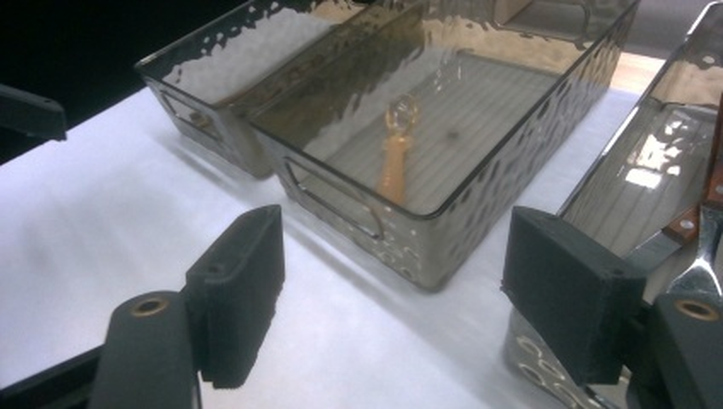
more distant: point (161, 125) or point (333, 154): point (161, 125)
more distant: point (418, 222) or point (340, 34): point (340, 34)
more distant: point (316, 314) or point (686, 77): point (686, 77)
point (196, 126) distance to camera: 33.2 cm
